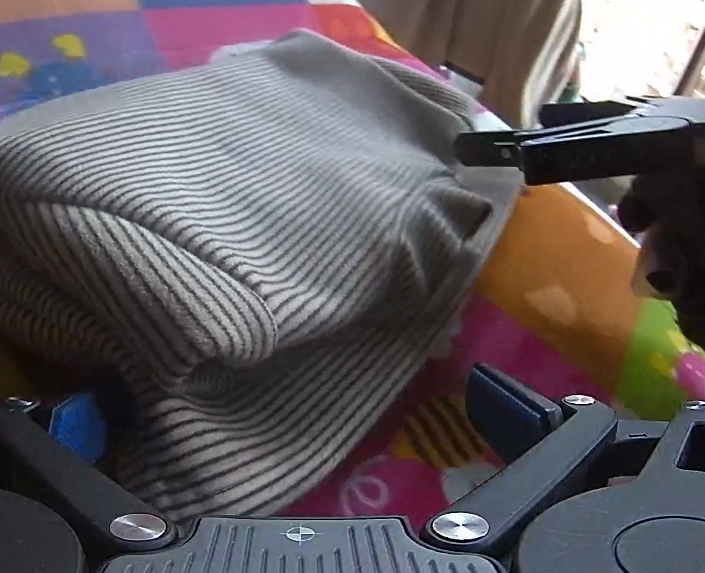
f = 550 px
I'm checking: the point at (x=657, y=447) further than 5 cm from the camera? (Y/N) Y
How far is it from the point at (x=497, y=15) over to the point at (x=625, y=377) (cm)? I get 102.3 cm.
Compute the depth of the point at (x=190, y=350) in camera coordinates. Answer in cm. The point at (x=190, y=350) sits about 11.5 cm away.
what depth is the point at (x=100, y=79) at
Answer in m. I'd estimate 0.305 m.
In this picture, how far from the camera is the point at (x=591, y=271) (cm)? Maybe 31.3 cm.
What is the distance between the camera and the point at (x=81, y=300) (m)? I'd estimate 0.118 m.
